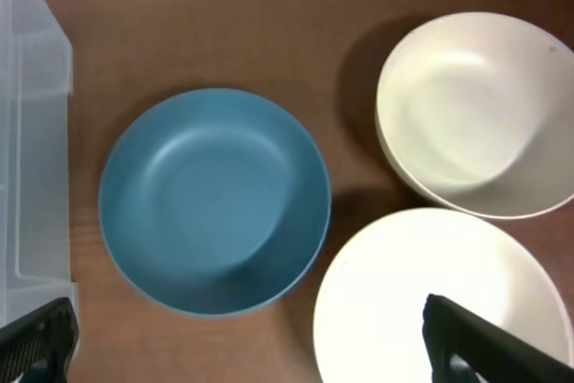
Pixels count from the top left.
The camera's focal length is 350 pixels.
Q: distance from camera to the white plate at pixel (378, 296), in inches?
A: That's 12.7 in.
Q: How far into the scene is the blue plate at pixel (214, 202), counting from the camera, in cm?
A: It's roughly 35.0 cm from the lens.
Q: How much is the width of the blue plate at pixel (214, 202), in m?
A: 0.205 m, roughly.
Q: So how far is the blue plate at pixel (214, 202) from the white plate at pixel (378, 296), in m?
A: Close to 0.181 m.
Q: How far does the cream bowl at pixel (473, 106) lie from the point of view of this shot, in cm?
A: Somewhere near 36.7 cm.
